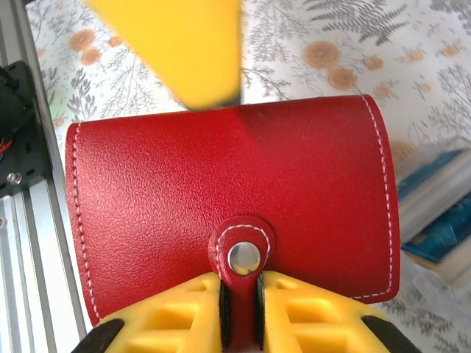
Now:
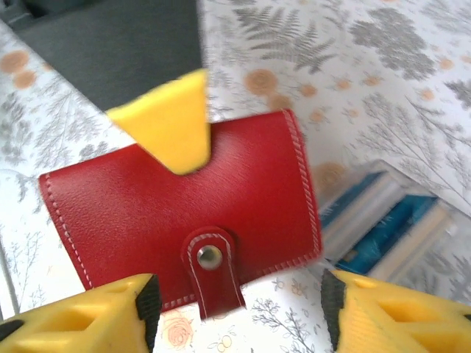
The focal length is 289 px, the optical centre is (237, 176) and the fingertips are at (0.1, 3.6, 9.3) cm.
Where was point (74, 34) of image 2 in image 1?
out of view
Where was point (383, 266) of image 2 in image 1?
[459, 253]
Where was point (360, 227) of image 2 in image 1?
[432, 210]
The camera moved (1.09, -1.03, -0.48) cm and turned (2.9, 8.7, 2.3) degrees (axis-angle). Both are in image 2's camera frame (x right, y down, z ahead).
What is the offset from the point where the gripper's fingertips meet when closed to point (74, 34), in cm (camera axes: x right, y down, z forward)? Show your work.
Match in image 1: out of view, so can't triangulate
Estimated depth ≈ 8.1 cm
Right of the camera = (x - centre x) · depth / focal length = (74 - 237) · 8.1 / 289 = -4.6 cm
Down from the camera = (y - centre y) · depth / focal length = (34 - 176) · 8.1 / 289 = -4.0 cm
Offset = (right, down, depth) - fingertips = (-4.6, -4.0, 8.1) - (0.1, 3.6, 9.3) = (-4.7, -7.6, -1.2) cm
Between the fingers? no
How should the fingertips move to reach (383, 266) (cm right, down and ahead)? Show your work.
Match in image 1: (459, 253)
Lens distortion: small, but the point shifts too little to triangulate reliably
Estimated depth ≈ 19.1 cm
Right of the camera ≈ 9.7 cm
Down from the camera ≈ 6.1 cm
Offset = (right, down, depth) - fingertips = (9.7, 6.1, 19.1) - (0.1, 3.6, 9.3) = (9.6, 2.5, 9.8) cm
Between the fingers? no
